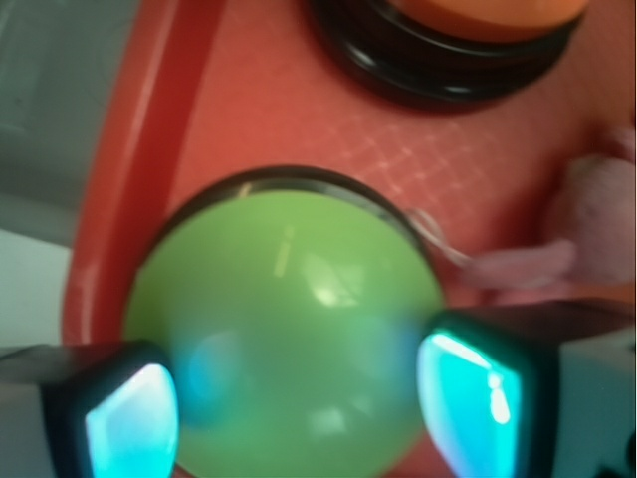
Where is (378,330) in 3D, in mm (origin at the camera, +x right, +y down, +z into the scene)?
(15, 17, 64)

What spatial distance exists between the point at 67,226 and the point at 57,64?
0.05 m

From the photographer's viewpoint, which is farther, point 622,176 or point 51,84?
point 51,84

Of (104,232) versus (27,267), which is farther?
(27,267)

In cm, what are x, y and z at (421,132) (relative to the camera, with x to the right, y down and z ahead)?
(3.6, -3.3, 9.8)

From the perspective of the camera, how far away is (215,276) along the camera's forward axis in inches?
2.47

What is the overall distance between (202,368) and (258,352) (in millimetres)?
12

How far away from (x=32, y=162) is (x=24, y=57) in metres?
0.04

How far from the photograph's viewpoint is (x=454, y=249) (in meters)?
0.10

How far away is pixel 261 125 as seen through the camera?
97 mm

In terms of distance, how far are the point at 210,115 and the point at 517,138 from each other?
0.09 metres

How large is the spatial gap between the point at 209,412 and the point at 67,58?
0.12 m

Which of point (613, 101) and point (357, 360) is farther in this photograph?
point (613, 101)

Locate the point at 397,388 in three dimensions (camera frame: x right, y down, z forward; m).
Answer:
(0.019, 0.029, 0.065)

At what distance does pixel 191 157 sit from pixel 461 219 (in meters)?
0.08

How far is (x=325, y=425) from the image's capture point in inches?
2.57

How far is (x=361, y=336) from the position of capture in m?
0.06

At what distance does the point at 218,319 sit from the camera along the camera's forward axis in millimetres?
63

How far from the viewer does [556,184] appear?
99 mm

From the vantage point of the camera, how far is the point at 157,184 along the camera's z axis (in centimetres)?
9.0

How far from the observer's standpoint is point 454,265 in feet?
0.32
